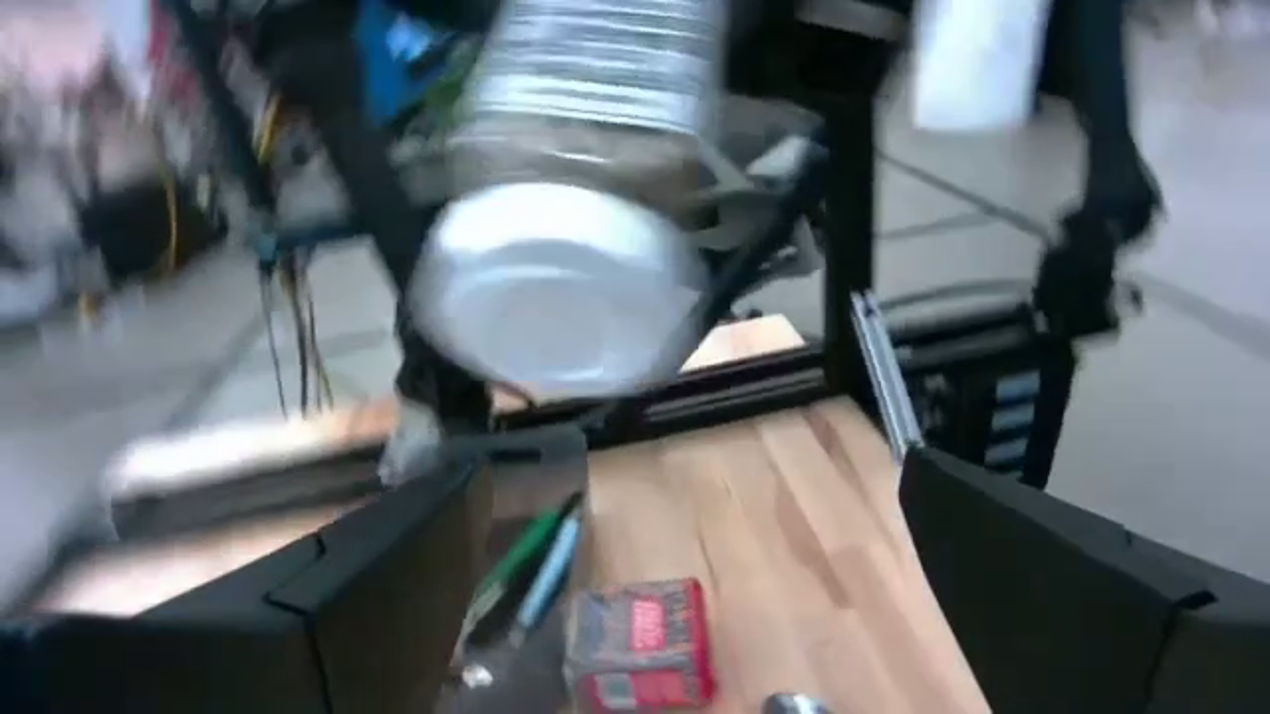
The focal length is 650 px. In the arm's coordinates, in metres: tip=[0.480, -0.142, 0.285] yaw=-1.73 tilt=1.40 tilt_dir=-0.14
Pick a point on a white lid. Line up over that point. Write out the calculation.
White lid: at (562, 276)
Where the gripper would land: below the image
Gap right in the image ≈ -0.019 m
Gap up in the image ≈ 0.010 m
Image right, in the arm's axes = (cos(yaw), sin(yaw)) = (cos(-1.73), sin(-1.73)) = (-0.159, -0.987)
Image up, in the arm's axes = (-sin(yaw), cos(yaw)) = (0.987, -0.159)
Move = gap right · image right + gap up · image up = -0.019 · (-0.159, -0.987) + 0.010 · (0.987, -0.159) = (0.013, 0.017) m
New position = tip + move = (0.480, -0.142) + (0.013, 0.017) = (0.493, -0.125) m
Distance to move = √(0.013² + 0.017²) = 0.021 m
Lined up already (within 0.02 m)? 0.021 ≥ 0.02, so no
